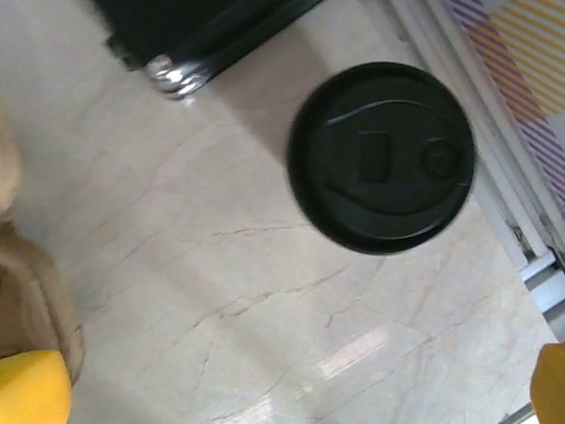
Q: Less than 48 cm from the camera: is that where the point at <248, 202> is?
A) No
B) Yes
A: B
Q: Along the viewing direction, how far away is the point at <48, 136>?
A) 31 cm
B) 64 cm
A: A
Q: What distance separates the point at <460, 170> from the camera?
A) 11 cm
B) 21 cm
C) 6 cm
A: B
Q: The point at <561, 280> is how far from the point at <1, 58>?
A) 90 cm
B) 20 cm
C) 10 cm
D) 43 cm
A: D
